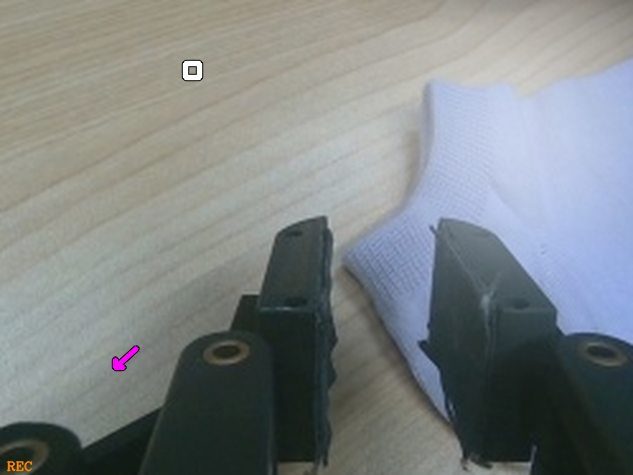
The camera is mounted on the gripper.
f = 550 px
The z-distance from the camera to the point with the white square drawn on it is 15.3 centimeters.
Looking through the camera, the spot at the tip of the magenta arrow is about 11.4 centimeters away.
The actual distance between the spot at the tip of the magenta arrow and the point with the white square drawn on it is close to 8.3 centimeters.
